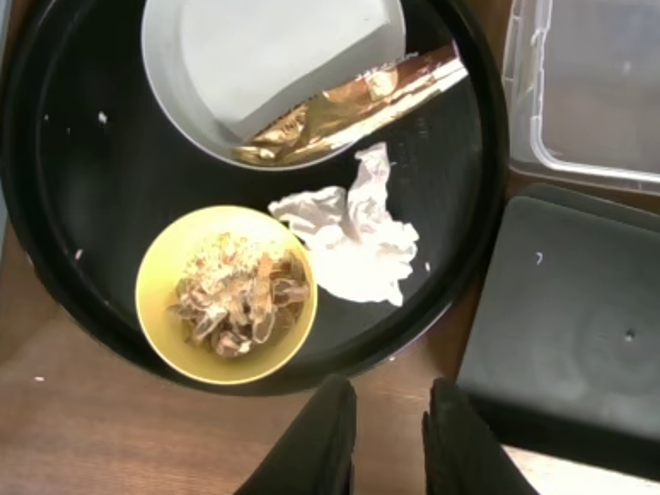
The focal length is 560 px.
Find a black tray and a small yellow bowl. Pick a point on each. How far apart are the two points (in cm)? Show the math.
Black tray: pixel (104, 180), depth ~ 41.0 cm
Small yellow bowl: pixel (222, 219), depth ~ 38.0 cm
Offset across the image ~ 10.1 cm
Depth offset = 41.0 - 38.0 = 3.0 cm
Straight-line distance = sqrt(offset across the image**2 + depth offset**2) = sqrt(10.1**2 + 3.0**2) = 10.5 cm
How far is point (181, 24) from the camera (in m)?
0.405
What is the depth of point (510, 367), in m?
0.425
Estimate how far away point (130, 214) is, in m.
0.411
